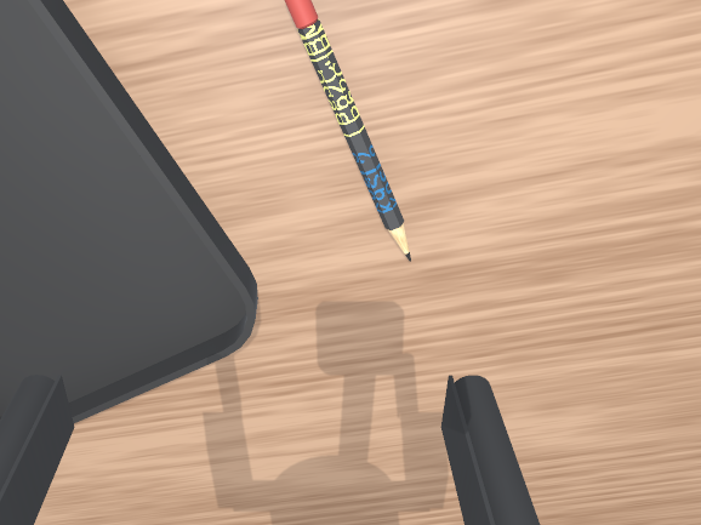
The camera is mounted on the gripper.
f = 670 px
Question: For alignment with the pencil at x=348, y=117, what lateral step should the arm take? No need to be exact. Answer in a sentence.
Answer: Lining my fingers up with the pencil at x=348, y=117 takes a sideways move of 3 cm right.

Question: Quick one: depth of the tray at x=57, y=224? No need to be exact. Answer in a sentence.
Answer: Looking through the camera, the tray at x=57, y=224 is about 31 cm away.

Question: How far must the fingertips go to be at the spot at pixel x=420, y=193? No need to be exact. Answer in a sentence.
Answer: From the fingertips, the distance to the spot at pixel x=420, y=193 comes to 19 cm.

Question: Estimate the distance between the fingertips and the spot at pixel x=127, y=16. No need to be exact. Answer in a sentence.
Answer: Distance from the claw tips to the spot at pixel x=127, y=16 is estimated at 19 cm.

